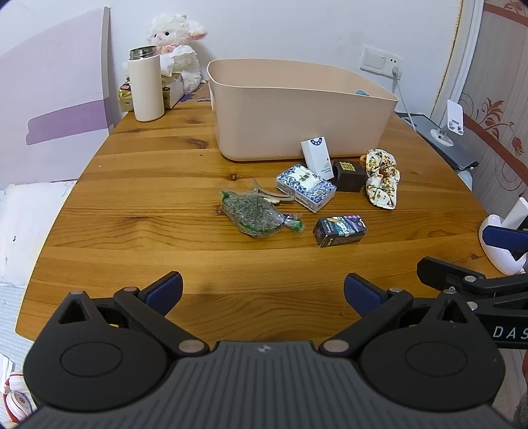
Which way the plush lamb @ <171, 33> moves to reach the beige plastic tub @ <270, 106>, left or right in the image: right.
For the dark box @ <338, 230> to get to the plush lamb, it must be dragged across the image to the left.
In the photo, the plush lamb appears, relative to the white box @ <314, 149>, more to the left.
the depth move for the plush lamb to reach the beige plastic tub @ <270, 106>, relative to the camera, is closer
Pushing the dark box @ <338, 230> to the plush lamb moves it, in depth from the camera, farther
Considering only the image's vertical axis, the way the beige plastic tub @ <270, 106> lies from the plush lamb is down.
